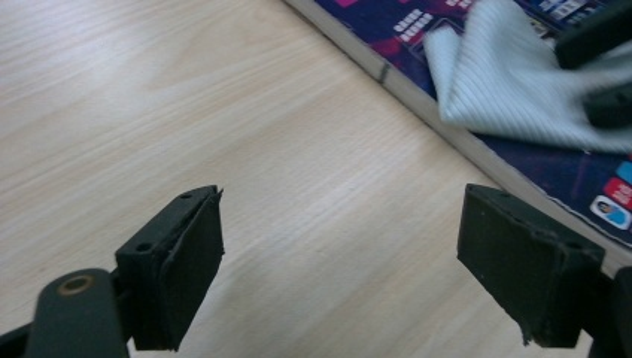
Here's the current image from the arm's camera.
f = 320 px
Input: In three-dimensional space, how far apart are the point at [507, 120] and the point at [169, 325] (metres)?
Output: 0.144
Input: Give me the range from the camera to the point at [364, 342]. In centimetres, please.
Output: 11.1
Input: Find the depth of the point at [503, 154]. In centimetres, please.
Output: 13.8
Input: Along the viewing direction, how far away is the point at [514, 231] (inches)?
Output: 2.8
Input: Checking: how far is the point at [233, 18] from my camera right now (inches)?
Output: 7.3
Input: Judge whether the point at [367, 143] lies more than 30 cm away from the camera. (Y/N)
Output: N
